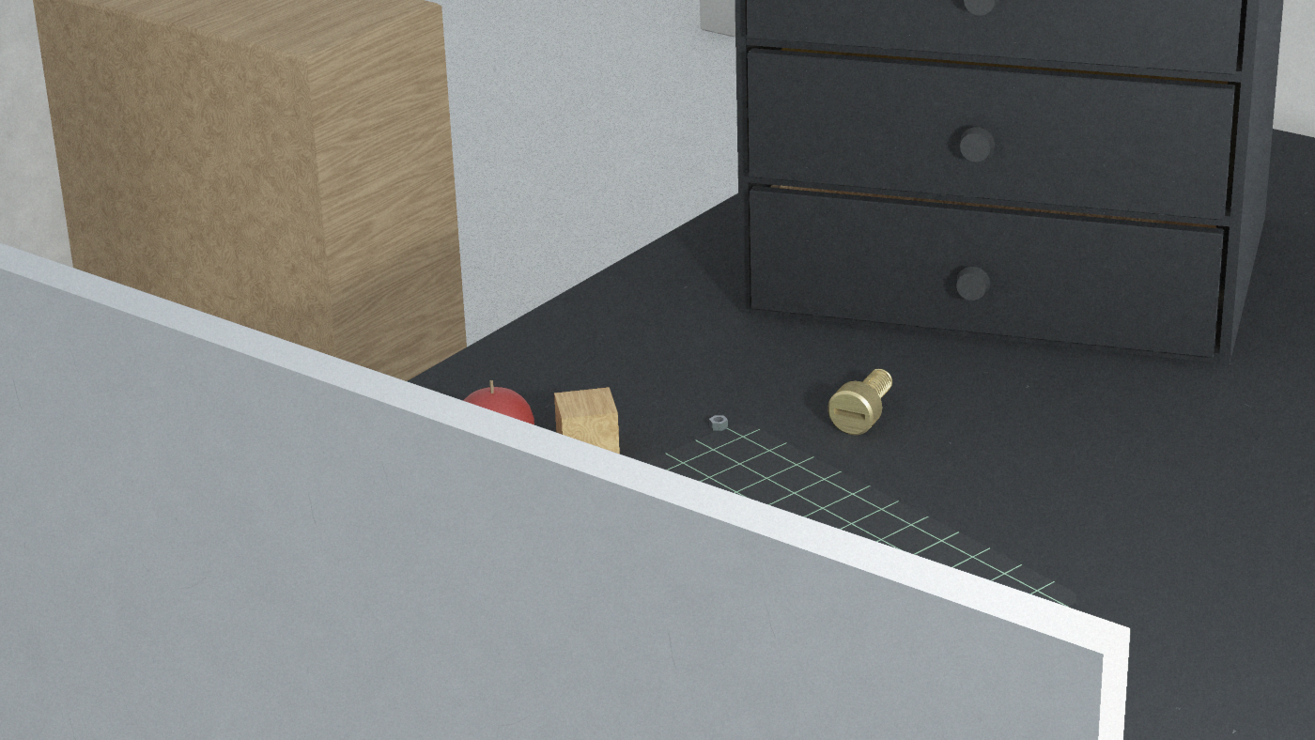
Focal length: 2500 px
1. i need the depth for the block @ (588, 417)
6.2 ft.
2. Estimate how far from the lens the nut @ (719, 423) is.
6.4 ft.
3. camera to the bolt @ (859, 403) distance pls
6.3 ft.
4. Between the surface at (690, 208) and the surface at (422, 418), which is at greater depth?
The surface at (690, 208).
5. In this picture, how far from the camera is the surface at (904, 360)?
6.7 ft.
